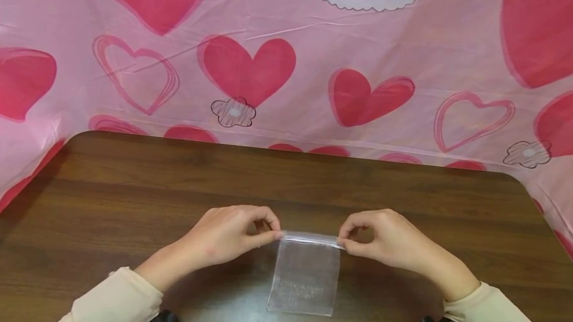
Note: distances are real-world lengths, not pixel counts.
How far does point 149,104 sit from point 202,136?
123mm

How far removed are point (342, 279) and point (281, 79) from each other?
1.251ft

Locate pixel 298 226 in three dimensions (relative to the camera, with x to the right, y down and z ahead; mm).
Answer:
(23, 133, 529)

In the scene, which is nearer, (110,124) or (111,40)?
(111,40)

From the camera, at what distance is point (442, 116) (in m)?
0.56

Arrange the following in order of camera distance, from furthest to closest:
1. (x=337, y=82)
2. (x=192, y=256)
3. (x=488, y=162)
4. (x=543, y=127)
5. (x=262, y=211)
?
(x=488, y=162)
(x=543, y=127)
(x=337, y=82)
(x=262, y=211)
(x=192, y=256)

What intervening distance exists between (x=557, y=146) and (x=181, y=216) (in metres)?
0.75

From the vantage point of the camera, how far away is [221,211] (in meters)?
0.38

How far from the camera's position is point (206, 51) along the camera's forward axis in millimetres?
490

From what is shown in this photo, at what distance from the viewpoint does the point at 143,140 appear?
26.07 inches

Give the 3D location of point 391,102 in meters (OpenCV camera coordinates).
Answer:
(0.194, -0.120, 0.536)

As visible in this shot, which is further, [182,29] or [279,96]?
[279,96]

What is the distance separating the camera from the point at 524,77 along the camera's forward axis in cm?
48.3

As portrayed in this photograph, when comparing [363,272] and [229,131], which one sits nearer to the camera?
[363,272]

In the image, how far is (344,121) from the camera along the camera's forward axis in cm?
57.5

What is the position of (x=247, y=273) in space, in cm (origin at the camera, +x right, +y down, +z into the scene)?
(-6.0, 19.3, 45.3)

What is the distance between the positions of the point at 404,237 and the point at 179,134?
1.693 feet

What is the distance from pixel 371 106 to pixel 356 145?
0.12 metres

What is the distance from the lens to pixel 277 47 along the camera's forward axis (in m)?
0.48

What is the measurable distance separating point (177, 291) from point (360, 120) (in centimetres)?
44.7

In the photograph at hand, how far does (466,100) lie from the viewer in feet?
1.74

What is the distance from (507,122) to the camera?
22.19 inches

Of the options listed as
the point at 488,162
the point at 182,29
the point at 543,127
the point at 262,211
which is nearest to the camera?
the point at 262,211
